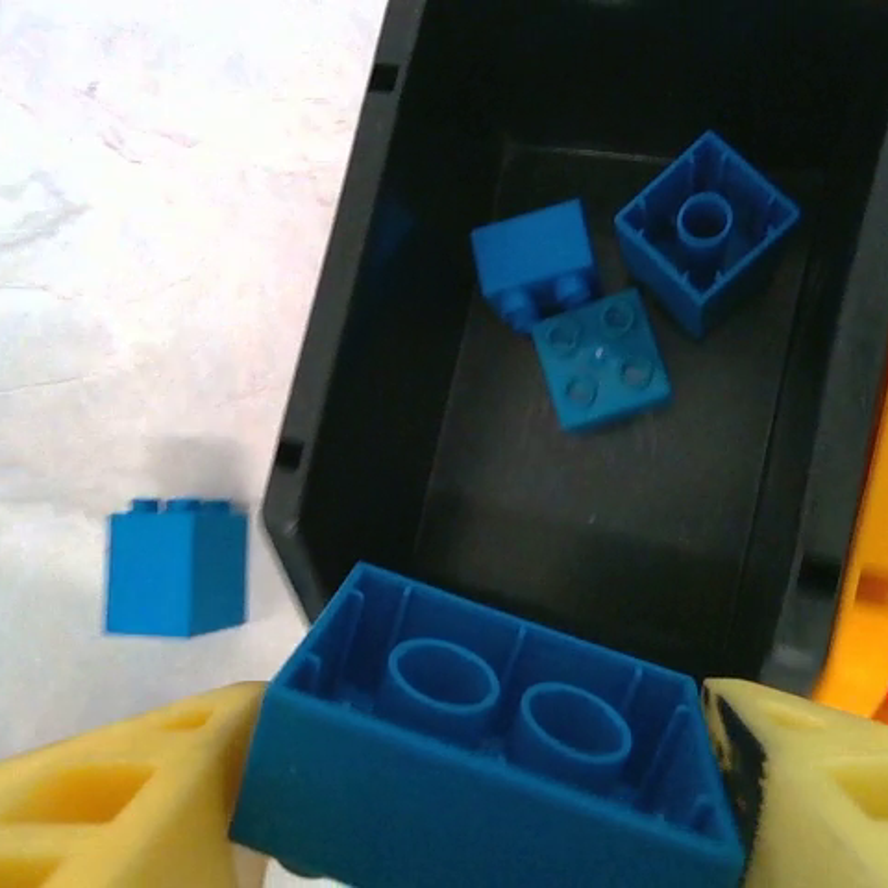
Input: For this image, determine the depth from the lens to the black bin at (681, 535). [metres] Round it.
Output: 0.21 m
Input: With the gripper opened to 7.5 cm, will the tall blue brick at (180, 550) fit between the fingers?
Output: yes
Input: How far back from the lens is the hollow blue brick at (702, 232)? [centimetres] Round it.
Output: 19 cm
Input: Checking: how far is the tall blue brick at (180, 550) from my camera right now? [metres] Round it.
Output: 0.22 m
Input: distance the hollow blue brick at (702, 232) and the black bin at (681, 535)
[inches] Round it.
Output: 3 in
